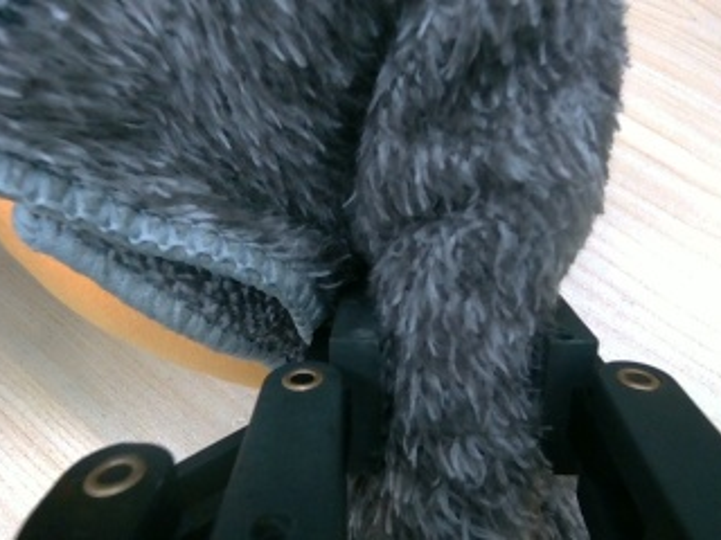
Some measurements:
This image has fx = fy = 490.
> Which is farther away in this picture, the spot at x=622, y=322 or the spot at x=269, y=439?
The spot at x=622, y=322 is deeper.
> what is distance between the spot at x=586, y=109 and the spot at x=559, y=178
Roughly 0.011 m.
> The spot at x=586, y=109 — depth?
Somewhere near 0.071 m.
> I need to know: is the spot at x=343, y=417 nearer the camera than the spot at x=21, y=289 is? Return a boolean.
True
> In the actual world, the spot at x=165, y=210 is how far from the spot at x=622, y=322?
It comes to 0.146 m.
